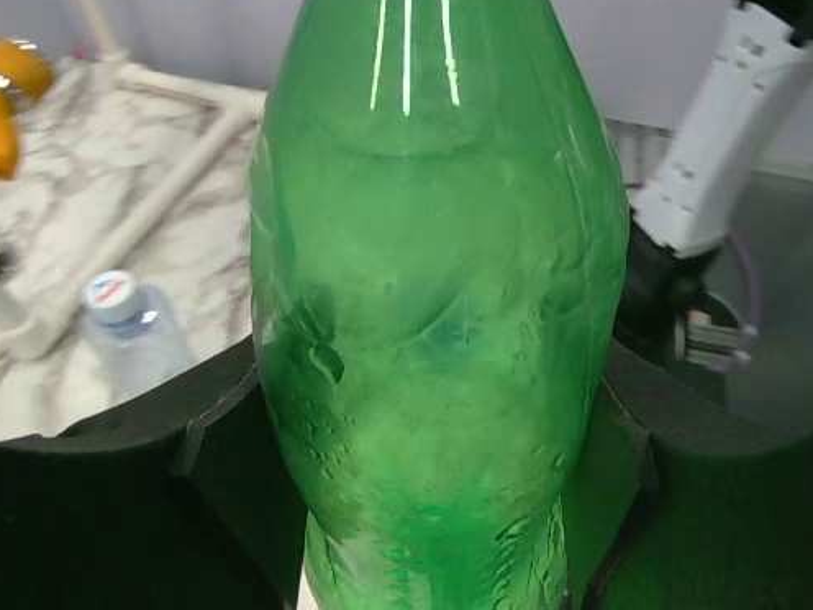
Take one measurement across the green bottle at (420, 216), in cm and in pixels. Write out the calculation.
True size: about 5.0 cm
Edges: (253, 216), (626, 216)
Size in pixels = 626 - 253 = 373 px
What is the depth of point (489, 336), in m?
0.078
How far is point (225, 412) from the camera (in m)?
0.080
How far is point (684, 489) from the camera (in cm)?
5.7
